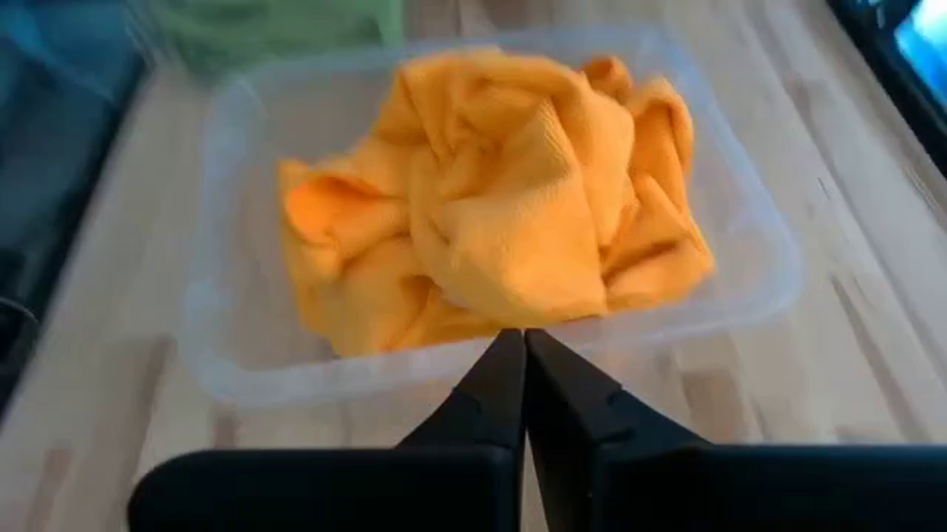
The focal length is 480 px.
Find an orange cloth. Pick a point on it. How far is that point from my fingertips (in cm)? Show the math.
Where the fingertips would meet: pixel (528, 347), depth ≈ 10.9 cm
Orange cloth: pixel (497, 219), depth ≈ 19.9 cm
Forward = object depth - fingertip depth = 19.9 - 10.9 = 9.0 cm
Right of the fingertips ≈ -0.4 cm
Down from the fingertips ≈ -3.8 cm
Distance = √(forward² + right² + down²) = √(9.0² + (-0.4)² + (-3.8)²) = 9.8 cm
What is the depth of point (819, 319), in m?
0.349
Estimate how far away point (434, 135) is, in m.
0.243
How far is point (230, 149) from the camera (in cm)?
23.6
